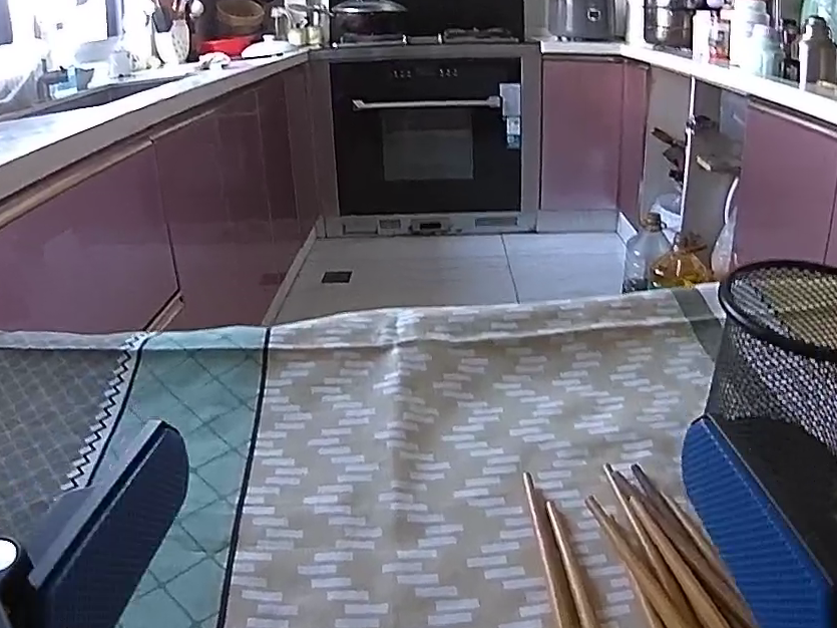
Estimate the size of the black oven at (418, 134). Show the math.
Real size ~ 74.0 cm
Edges: (334, 138), (522, 131)
Apparent size = sqrt((522 - 334)**2 + (138 - 131)**2) = 188 px
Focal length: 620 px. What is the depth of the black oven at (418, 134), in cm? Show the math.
Depth = focal length * real size / apparent size = 620 * 74.0 / 188 = 244.0 cm
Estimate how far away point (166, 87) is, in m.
1.268
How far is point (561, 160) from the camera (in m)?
2.444
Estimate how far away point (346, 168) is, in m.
2.456
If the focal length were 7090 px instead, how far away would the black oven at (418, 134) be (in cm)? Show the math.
Depth = focal length * real size / apparent size = 7090 * 74.0 / 188 = 2790.7 cm
